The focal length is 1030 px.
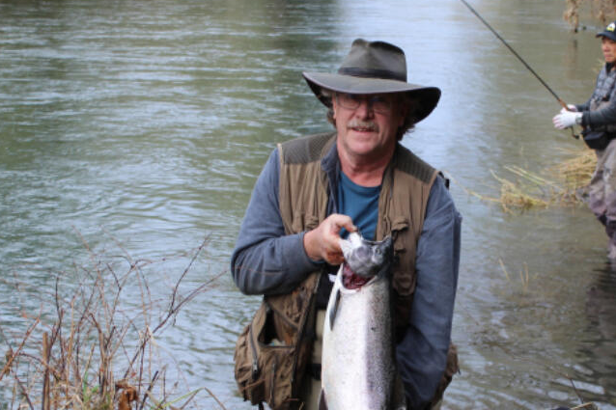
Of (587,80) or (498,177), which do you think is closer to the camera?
(498,177)

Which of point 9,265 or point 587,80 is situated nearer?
point 9,265

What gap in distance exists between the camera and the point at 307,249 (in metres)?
2.94

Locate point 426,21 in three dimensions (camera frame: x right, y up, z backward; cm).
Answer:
(316, 489, -2765)

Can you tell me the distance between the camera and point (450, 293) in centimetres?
308

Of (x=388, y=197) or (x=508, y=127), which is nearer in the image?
(x=388, y=197)

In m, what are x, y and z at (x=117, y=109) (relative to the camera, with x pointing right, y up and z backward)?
(-2.71, 1.36, -15.08)

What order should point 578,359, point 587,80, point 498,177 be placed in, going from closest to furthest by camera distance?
point 578,359 → point 498,177 → point 587,80

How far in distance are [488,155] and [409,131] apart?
29.6 feet

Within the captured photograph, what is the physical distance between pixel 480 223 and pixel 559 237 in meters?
0.84

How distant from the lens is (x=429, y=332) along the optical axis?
3.07 meters

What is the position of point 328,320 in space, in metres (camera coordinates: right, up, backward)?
(0.06, -0.32, -2.86)

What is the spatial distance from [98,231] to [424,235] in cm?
661

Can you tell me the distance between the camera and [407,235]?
10.1 ft

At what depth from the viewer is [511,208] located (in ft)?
33.0

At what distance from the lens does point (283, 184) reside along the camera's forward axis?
3.19 m

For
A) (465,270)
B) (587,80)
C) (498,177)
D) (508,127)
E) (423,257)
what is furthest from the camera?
(587,80)

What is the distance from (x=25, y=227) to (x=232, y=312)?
114 inches

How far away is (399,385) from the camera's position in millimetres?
2970

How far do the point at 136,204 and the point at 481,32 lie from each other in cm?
1669

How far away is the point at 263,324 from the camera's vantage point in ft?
10.4

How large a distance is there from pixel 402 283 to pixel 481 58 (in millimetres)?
17993

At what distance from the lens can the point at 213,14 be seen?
29314 mm
